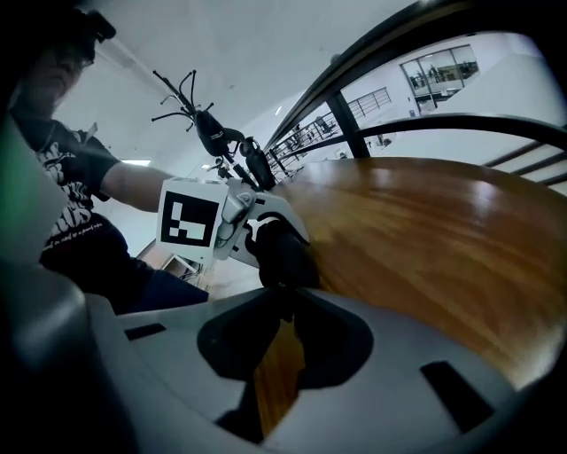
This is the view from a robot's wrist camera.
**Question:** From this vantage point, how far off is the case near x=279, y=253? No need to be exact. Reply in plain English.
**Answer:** The distance from the camera to the case near x=279, y=253 comes out to 0.16 m.

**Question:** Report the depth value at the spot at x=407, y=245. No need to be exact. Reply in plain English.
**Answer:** Relative to the camera, the spot at x=407, y=245 sits at a depth of 0.13 m.

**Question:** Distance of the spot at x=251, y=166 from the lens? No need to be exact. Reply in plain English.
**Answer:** Along the camera's viewing axis, the spot at x=251, y=166 is 1.25 m out.

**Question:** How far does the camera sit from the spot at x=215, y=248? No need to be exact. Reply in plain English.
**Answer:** The camera sees the spot at x=215, y=248 at a depth of 0.16 m.

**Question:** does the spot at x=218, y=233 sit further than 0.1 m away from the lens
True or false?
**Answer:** true

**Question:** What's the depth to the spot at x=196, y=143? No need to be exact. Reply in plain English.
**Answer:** The distance from the camera to the spot at x=196, y=143 is 3.34 m.

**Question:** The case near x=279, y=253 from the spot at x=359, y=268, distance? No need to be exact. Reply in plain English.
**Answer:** The distance of the case near x=279, y=253 from the spot at x=359, y=268 is about 0.10 m.

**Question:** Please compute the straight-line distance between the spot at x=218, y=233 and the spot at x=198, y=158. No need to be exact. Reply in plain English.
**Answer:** A straight line from the spot at x=218, y=233 to the spot at x=198, y=158 would be 5.01 m long.

